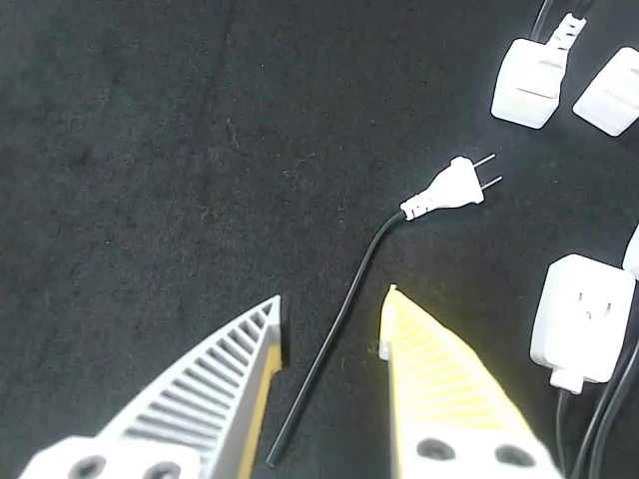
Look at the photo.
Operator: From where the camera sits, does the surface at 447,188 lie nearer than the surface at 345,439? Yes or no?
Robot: No
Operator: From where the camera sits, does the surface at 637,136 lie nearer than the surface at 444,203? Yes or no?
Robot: No
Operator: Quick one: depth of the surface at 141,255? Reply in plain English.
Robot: Looks like 20.7cm.
